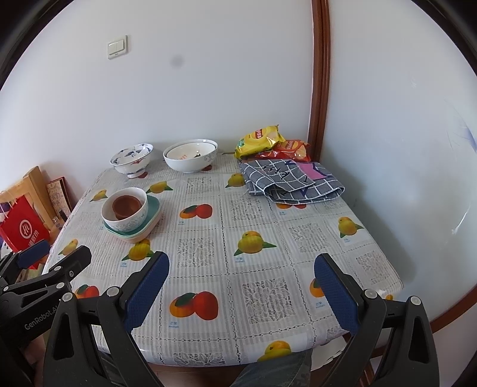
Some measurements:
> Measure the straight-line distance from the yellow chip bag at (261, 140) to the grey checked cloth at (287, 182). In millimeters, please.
201 mm.
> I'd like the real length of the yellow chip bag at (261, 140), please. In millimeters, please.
167 mm.
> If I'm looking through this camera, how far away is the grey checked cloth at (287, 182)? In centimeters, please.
50.8 cm.
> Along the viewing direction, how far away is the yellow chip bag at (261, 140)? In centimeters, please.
61.4 cm.
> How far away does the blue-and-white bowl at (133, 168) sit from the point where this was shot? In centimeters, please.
54.7 cm.
